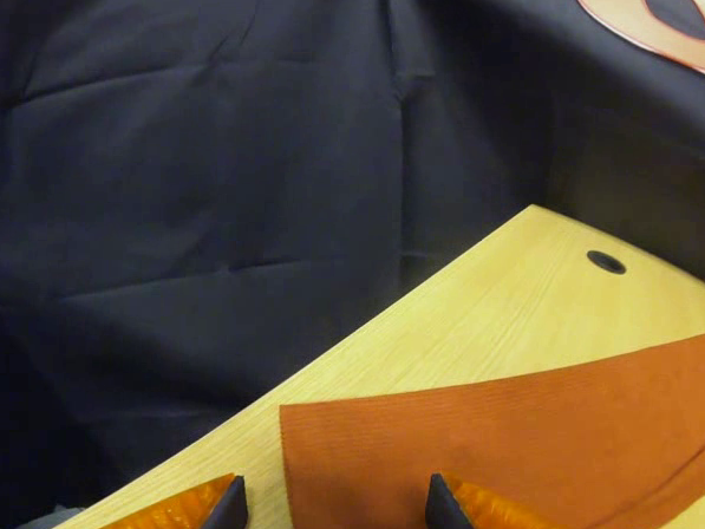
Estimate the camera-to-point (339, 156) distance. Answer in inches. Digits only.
22

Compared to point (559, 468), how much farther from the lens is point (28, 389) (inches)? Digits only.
14

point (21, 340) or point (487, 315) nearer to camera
point (487, 315)

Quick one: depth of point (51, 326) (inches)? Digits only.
19

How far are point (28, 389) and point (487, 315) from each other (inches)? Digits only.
31

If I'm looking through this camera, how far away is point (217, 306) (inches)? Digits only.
23

